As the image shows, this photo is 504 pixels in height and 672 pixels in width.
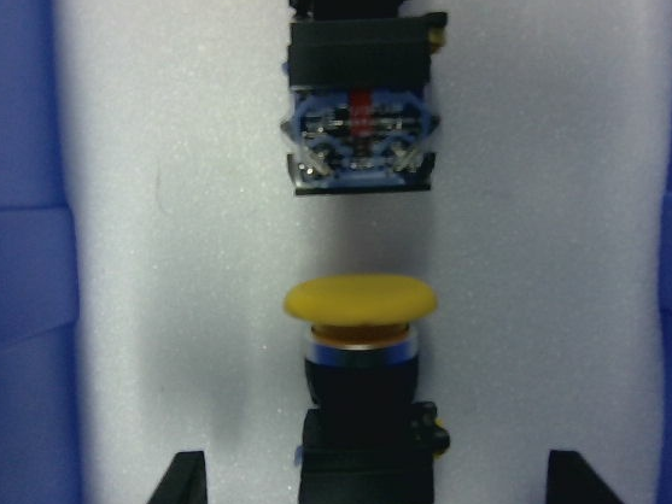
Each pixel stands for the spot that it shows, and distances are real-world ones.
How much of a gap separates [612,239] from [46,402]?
163 mm

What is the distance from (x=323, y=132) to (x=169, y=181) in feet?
0.180

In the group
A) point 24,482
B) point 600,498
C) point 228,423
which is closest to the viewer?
point 600,498

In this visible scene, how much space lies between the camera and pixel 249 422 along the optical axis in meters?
0.166

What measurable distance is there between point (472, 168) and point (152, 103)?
0.092 meters

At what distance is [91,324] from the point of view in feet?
0.539

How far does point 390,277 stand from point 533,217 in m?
0.044

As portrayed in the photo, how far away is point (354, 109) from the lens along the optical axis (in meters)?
0.129

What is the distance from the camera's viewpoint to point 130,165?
0.160 metres

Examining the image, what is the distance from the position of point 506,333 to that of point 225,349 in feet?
0.271

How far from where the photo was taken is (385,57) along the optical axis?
12.8 cm

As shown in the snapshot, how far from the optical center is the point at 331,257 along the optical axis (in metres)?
0.162

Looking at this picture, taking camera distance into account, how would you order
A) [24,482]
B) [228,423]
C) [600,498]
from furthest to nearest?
[228,423]
[24,482]
[600,498]

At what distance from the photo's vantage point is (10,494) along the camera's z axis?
0.134 metres

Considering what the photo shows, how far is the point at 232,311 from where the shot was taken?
16.4cm

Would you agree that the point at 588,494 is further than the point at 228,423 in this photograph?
No

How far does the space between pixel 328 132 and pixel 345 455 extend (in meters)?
0.078

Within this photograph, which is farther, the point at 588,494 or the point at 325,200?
the point at 325,200

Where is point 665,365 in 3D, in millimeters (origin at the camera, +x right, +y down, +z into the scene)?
(95, 33, 161)

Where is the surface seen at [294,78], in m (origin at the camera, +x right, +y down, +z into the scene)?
(-0.009, -0.039, 0.128)

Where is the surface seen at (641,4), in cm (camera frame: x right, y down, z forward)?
(8.3, -6.8, 15.3)

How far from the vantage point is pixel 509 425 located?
16.5cm
